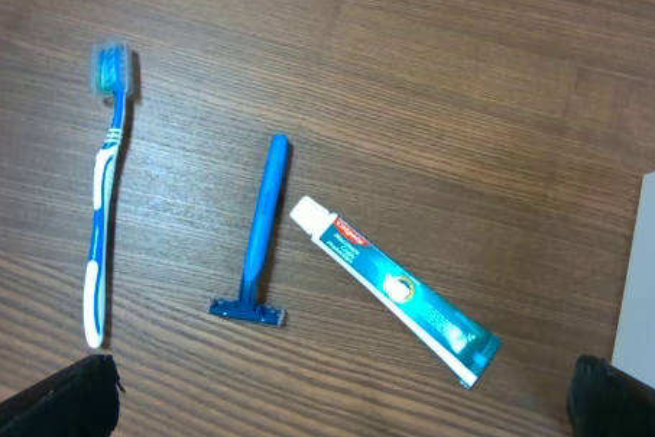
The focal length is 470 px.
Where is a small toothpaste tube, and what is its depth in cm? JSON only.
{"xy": [459, 340], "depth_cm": 26.9}
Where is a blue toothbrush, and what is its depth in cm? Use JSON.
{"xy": [112, 86], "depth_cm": 29.1}
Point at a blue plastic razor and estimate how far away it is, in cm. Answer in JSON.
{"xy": [245, 307], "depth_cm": 26.6}
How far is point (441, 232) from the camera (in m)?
0.289
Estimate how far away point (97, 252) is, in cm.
27.5
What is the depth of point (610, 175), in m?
0.298
